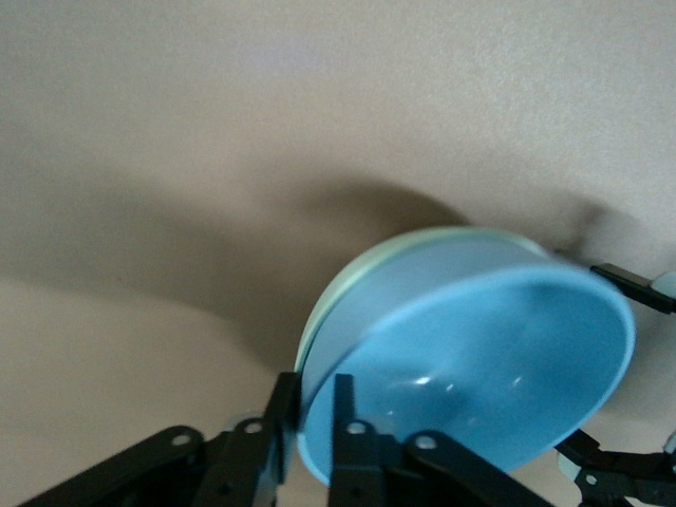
Not the pixel distance, the real one: how far is the blue bowl at (496, 370) from the green bowl at (344, 279) (cm)?
=> 11.3 centimeters
Find the distance between the blue bowl at (496, 370) and the camera. In cm, please.
=> 22.3 centimeters
Give me the range from the camera to the spot at pixel (307, 458). In cm, please.
=> 16.5 centimeters
Camera-to-green bowl at (344, 279) range (cm)?
=> 16.9 centimeters
Camera-to-spot at pixel (346, 187) range (cm)?
=> 19.3 centimeters
What's the distance to the spot at pixel (101, 224) from the camera position (cm)?
=> 19.2 centimeters
